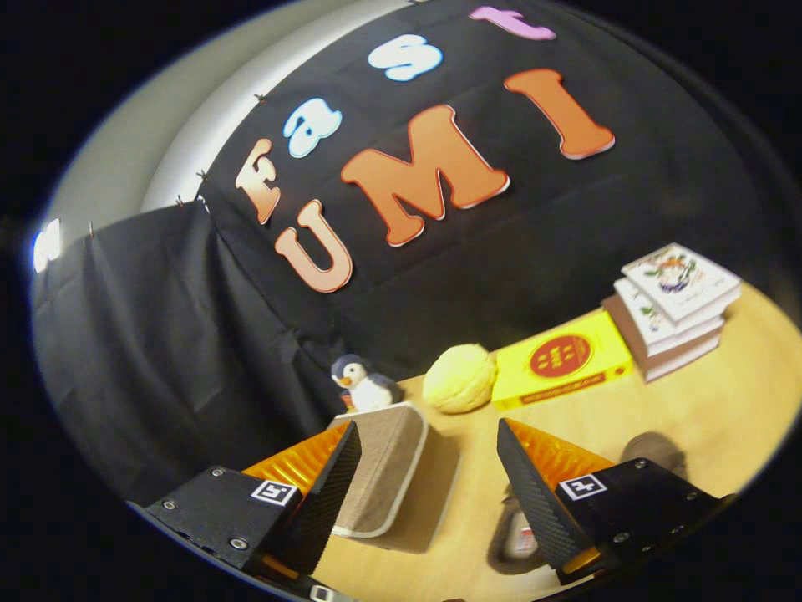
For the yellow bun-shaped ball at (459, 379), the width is 13.6 cm.
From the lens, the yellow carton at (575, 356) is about 44.4 cm away.
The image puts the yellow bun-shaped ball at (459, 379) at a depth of 49.5 cm.
